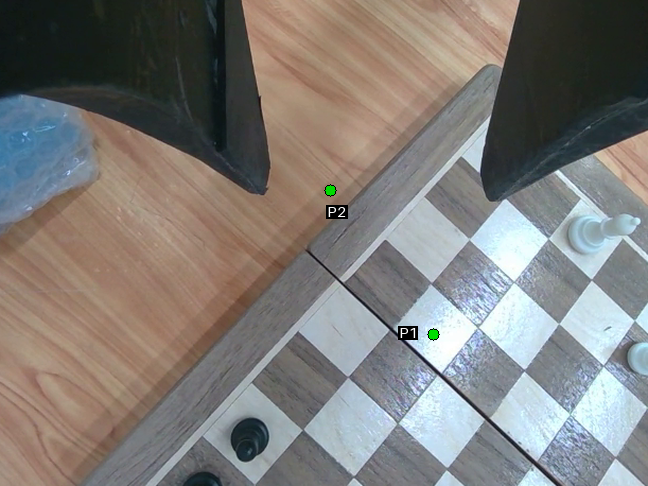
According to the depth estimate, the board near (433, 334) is 21 cm from the camera.
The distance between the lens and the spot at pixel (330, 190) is 24 cm.
